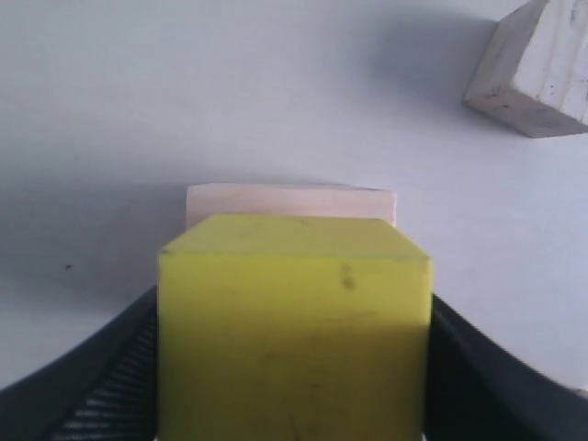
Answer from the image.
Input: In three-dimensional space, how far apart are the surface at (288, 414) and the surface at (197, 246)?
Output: 4.3 centimetres
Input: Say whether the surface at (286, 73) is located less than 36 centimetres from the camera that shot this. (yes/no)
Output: yes
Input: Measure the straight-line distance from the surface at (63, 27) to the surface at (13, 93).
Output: 4.3 centimetres
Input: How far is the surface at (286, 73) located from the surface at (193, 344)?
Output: 17.6 centimetres
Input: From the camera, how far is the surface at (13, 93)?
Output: 23.4 centimetres
